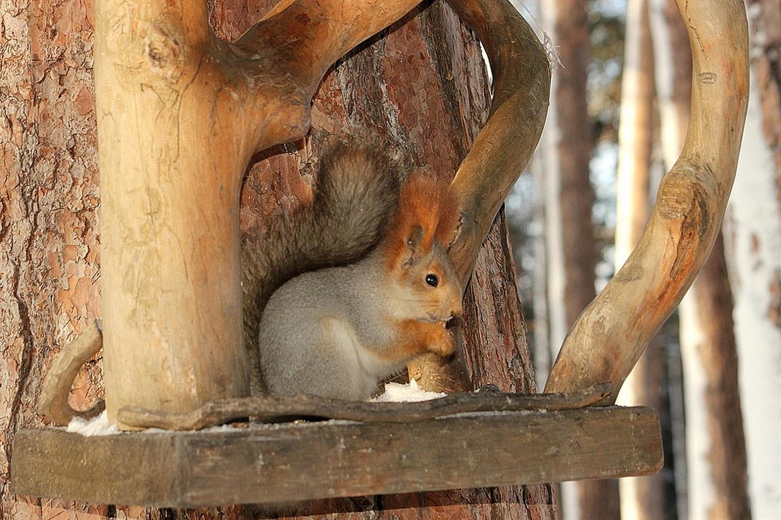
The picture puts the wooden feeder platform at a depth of 94.1 cm.
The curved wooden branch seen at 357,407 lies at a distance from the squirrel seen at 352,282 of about 23.1 cm.
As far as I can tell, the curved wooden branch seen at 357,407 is 94.7 cm from the camera.
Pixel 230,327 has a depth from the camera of 101.1 cm.
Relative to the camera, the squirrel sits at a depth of 116.5 cm.
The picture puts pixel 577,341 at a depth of 111.7 cm.
